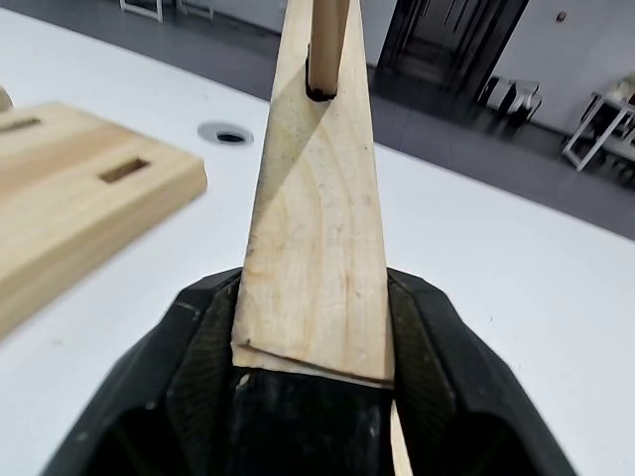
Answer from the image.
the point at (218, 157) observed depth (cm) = 28.8
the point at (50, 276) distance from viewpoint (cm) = 14.1
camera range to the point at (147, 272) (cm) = 17.0
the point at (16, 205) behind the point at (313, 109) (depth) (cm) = 4.2
